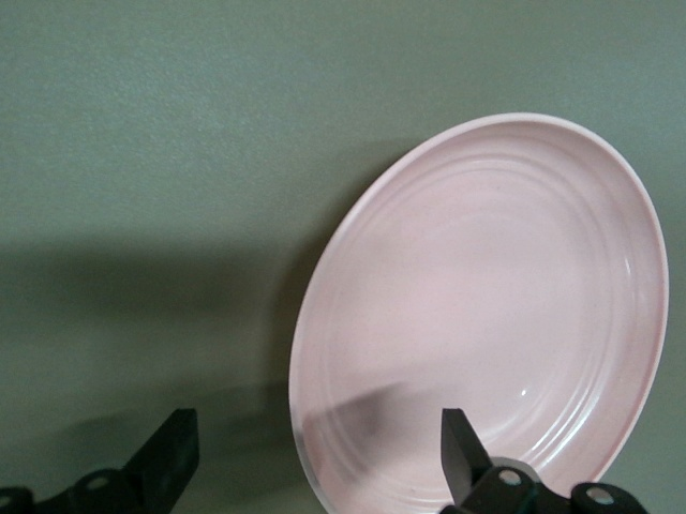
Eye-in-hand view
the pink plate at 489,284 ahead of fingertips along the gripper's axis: 3.0 centimetres.
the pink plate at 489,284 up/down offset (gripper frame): 4.9 centimetres up.
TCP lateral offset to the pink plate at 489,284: 7.6 centimetres right.
